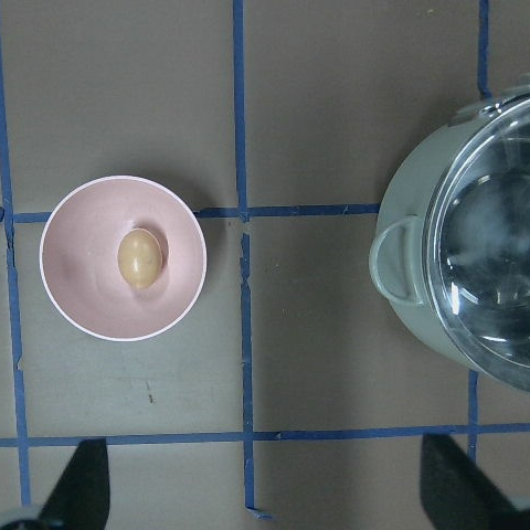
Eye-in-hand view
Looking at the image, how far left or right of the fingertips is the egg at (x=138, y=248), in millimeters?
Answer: 94 millimeters left
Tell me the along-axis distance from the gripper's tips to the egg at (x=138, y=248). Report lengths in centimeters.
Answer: 33.3 centimeters
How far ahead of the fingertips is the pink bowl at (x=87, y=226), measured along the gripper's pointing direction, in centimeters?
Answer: 35.1 centimeters
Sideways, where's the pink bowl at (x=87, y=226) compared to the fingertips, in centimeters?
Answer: 14.7 centimeters left
